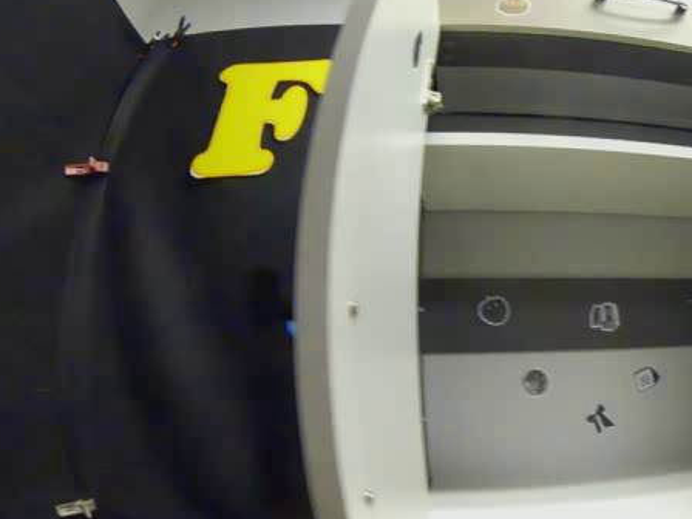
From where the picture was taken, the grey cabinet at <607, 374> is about 0.616 m away.
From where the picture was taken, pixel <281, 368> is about 0.882 m away.
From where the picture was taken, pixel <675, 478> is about 0.492 m away.
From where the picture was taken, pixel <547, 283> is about 0.665 m away.
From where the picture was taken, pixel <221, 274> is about 0.916 m away.
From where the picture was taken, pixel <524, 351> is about 0.654 m away.
